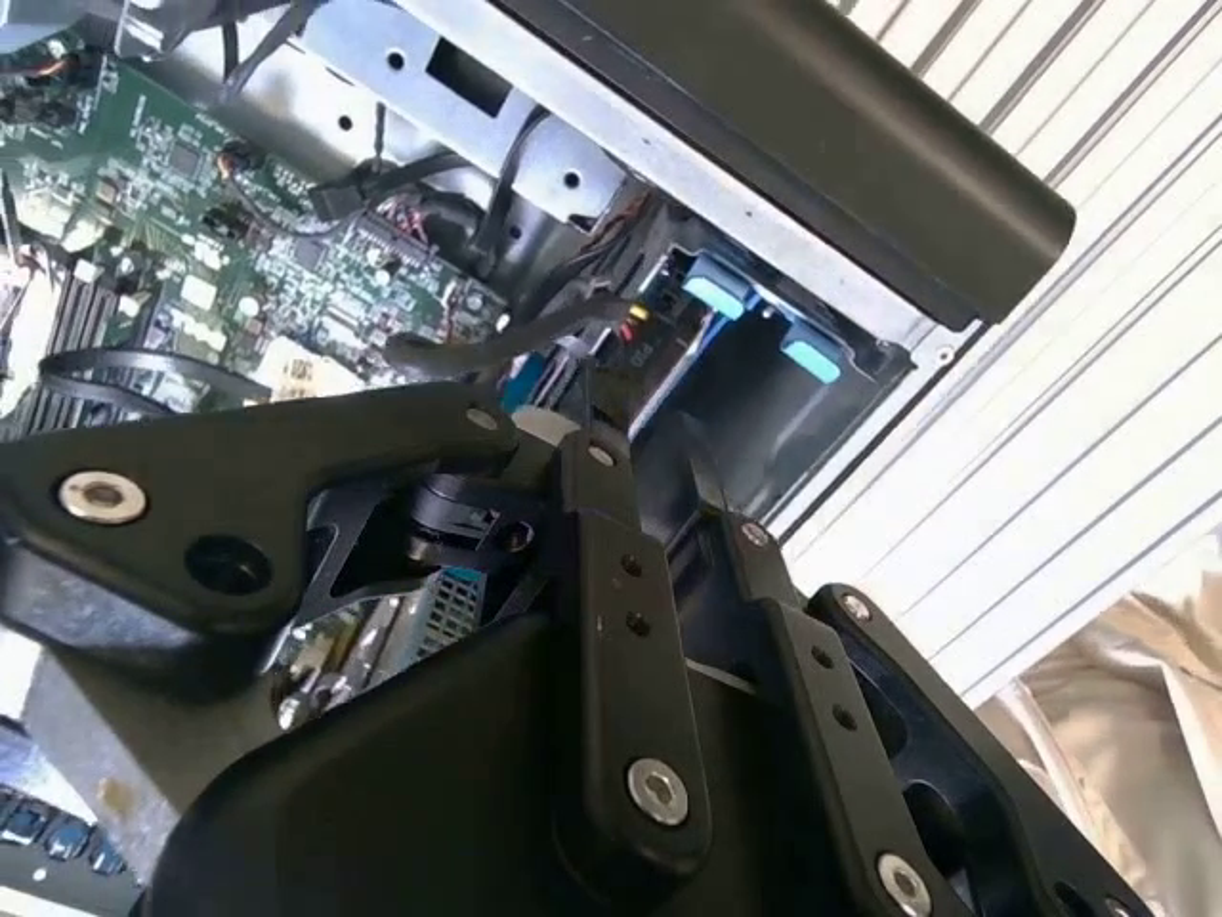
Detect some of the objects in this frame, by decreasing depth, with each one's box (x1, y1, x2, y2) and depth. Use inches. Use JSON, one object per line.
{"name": "beige fabric", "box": [980, 539, 1222, 917], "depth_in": 26.8}
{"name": "green circuit board", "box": [0, 59, 502, 384], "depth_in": 12.3}
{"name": "black cable", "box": [309, 151, 470, 220], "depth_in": 11.5}
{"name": "black cable", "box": [470, 107, 550, 279], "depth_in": 9.8}
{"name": "black cable", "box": [38, 374, 176, 416], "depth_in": 8.4}
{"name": "black cable", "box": [220, 23, 241, 80], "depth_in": 7.8}
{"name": "blue plastic latch", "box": [781, 327, 842, 384], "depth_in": 7.6}
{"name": "blue plastic latch", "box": [684, 256, 754, 321], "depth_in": 7.4}
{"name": "black cable", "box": [384, 292, 630, 378], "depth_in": 6.6}

